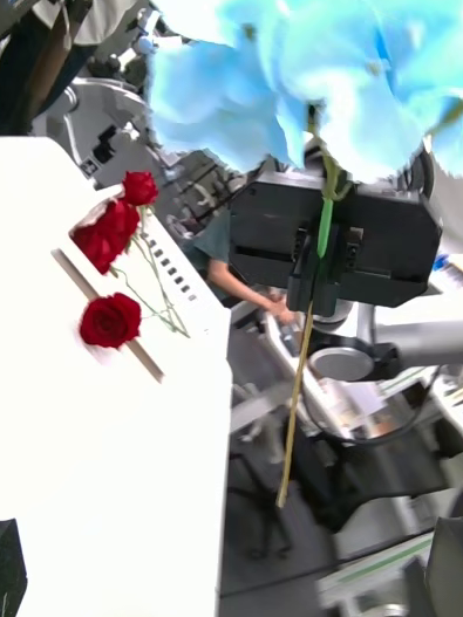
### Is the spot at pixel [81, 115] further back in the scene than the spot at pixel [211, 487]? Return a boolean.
True

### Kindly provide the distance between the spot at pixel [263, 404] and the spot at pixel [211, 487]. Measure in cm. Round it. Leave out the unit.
110

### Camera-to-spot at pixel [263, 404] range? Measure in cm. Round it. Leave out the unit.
187

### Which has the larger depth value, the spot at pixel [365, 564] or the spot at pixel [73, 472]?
spot at pixel [365, 564]

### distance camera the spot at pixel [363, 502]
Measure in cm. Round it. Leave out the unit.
226

